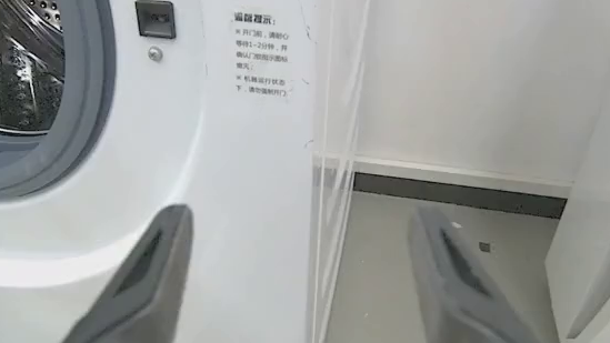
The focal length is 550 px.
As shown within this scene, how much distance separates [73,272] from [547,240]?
28.36 inches

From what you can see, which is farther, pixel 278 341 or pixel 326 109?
pixel 278 341

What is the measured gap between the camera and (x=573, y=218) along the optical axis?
0.704 m

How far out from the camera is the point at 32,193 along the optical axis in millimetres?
434

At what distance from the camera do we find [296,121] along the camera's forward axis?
0.321m

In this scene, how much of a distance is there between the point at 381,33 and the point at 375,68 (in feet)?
0.179

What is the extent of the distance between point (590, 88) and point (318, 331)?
54.0cm

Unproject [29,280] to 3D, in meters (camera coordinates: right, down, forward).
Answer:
(-0.242, 0.095, 0.467)

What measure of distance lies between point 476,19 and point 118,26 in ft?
1.883

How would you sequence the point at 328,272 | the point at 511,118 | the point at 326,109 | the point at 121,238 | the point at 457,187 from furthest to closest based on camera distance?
the point at 457,187, the point at 511,118, the point at 328,272, the point at 121,238, the point at 326,109

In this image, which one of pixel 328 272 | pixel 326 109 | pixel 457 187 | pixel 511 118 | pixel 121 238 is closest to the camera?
pixel 326 109

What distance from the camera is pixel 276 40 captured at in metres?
0.296

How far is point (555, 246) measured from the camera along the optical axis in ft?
2.497

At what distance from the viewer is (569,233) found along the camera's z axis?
706mm

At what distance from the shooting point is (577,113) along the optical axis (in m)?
0.813

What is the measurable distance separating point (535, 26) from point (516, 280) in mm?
361

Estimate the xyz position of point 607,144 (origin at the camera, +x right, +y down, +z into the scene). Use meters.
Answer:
(0.339, -0.030, 0.620)

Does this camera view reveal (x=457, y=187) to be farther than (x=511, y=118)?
Yes

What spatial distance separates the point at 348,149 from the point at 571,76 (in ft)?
1.164

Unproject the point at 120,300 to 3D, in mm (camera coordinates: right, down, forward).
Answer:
(-29, 20, 85)

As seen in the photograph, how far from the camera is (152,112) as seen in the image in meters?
0.362

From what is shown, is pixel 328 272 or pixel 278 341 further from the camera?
pixel 328 272

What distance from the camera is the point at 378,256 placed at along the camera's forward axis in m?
0.854
